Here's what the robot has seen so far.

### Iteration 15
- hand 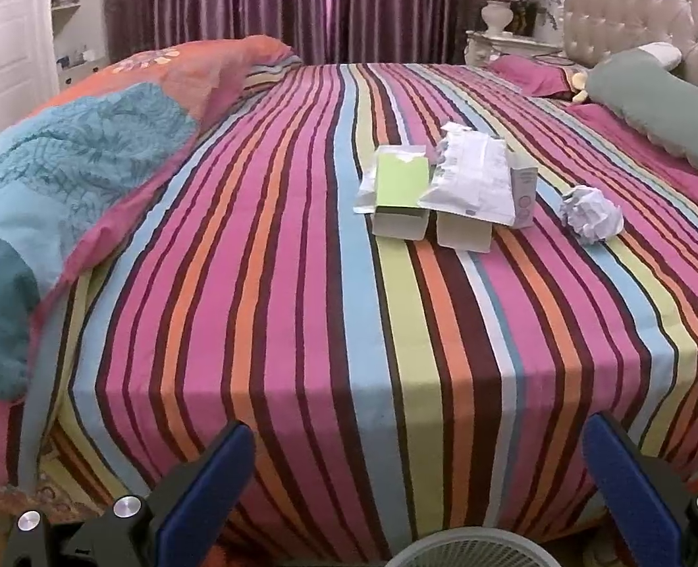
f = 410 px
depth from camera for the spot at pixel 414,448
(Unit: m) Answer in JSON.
{"estimate_m": 0.313}
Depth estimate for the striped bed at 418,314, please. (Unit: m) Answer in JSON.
{"estimate_m": 0.341}
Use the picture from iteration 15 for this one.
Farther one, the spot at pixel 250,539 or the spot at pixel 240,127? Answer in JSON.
{"estimate": "spot at pixel 240,127"}
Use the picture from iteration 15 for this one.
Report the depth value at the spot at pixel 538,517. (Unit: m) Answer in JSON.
{"estimate_m": 0.401}

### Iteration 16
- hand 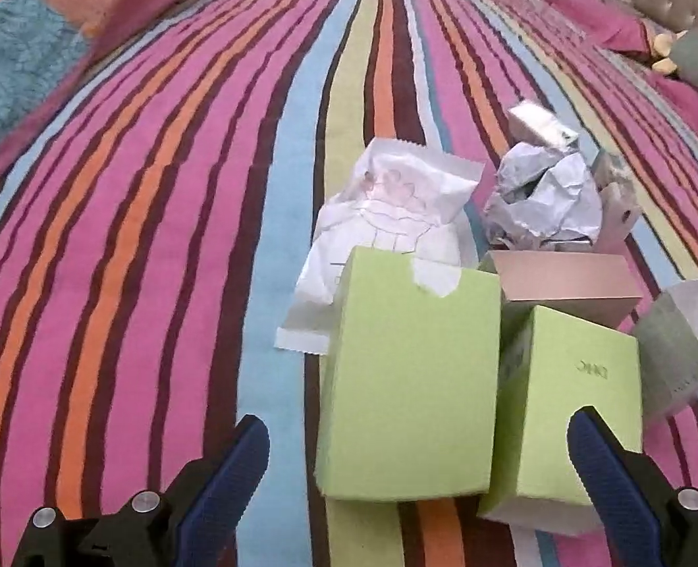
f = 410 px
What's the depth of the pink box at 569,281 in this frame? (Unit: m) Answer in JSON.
{"estimate_m": 0.169}
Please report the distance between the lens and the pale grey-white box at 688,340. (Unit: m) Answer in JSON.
{"estimate_m": 0.121}
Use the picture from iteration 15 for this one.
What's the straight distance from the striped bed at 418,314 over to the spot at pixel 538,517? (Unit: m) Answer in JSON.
{"estimate_m": 0.319}
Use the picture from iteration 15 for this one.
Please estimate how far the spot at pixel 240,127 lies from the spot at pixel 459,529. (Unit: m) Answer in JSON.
{"estimate_m": 0.821}
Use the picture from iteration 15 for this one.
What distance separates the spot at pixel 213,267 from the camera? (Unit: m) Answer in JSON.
{"estimate_m": 0.413}
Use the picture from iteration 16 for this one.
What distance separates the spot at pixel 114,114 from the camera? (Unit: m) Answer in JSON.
{"estimate_m": 0.318}
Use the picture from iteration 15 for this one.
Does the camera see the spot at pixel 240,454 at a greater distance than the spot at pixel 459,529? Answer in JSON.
{"estimate": false}
